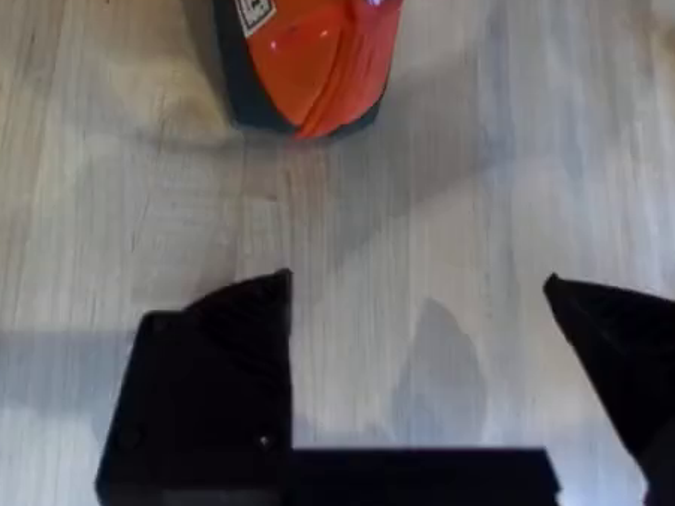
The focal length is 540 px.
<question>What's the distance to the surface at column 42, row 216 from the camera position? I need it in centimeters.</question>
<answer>23.0 cm</answer>
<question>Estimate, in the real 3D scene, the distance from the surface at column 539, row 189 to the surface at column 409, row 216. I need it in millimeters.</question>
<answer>89 mm</answer>
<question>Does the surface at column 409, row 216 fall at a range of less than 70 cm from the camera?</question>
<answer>Yes</answer>
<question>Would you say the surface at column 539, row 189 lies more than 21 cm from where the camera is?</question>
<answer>Yes</answer>
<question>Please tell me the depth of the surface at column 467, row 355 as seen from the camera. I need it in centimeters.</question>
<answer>28.8 cm</answer>
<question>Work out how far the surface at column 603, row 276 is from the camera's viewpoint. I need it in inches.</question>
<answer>13.1 in</answer>
